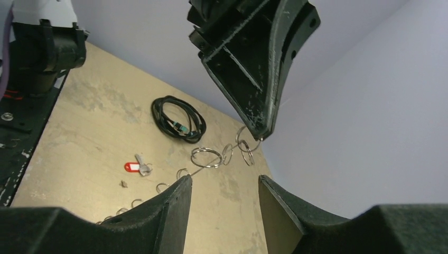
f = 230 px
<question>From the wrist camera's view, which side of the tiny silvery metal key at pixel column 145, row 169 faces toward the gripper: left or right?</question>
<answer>right</answer>
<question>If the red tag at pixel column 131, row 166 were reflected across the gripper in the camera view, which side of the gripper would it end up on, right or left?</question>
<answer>right</answer>
